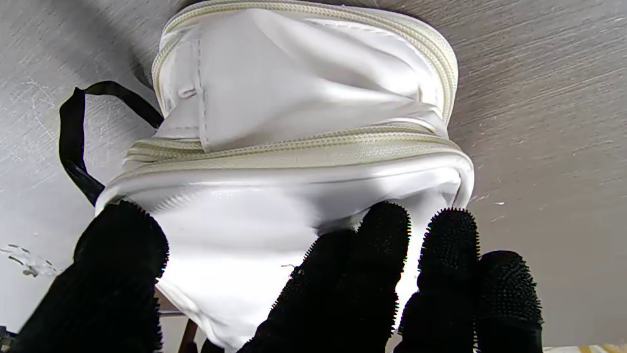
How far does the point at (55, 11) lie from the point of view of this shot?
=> Its depth is about 16.4 centimetres.
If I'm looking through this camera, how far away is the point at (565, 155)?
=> Looks like 19.8 centimetres.
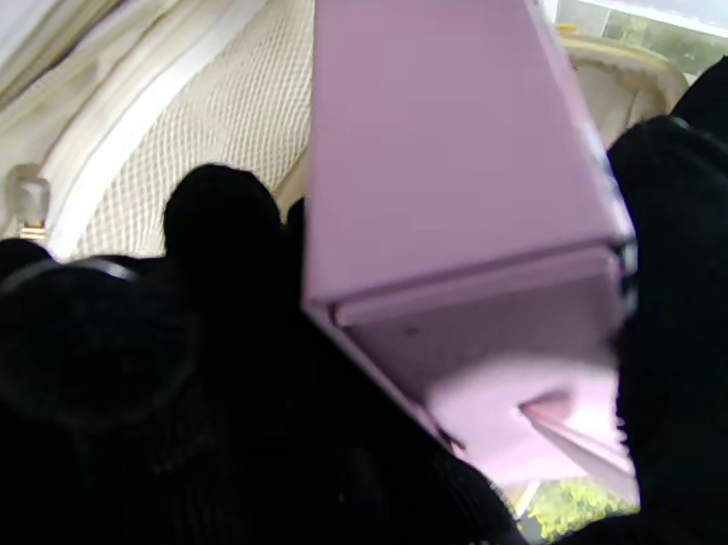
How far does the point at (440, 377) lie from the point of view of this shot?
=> Its depth is about 8.1 centimetres.
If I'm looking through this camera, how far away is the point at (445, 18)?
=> Looks like 9.0 centimetres.
